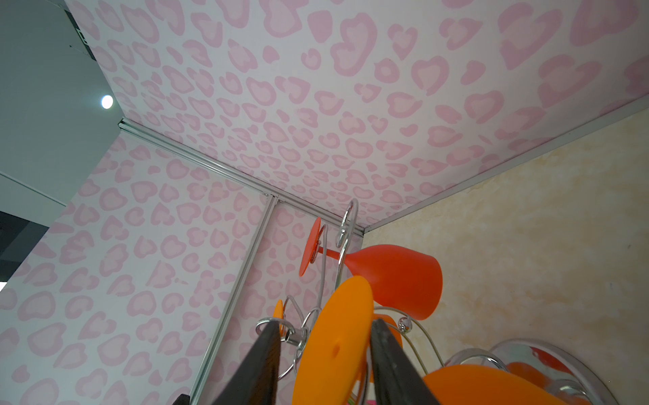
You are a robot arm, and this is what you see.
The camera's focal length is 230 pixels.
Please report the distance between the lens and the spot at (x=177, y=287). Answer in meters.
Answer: Roughly 0.715 m.
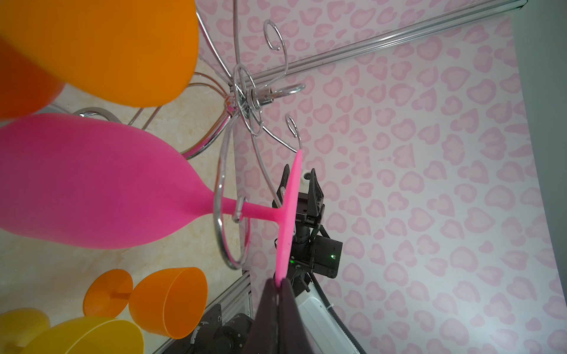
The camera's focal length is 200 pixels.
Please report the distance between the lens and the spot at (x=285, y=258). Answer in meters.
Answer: Roughly 0.096 m.
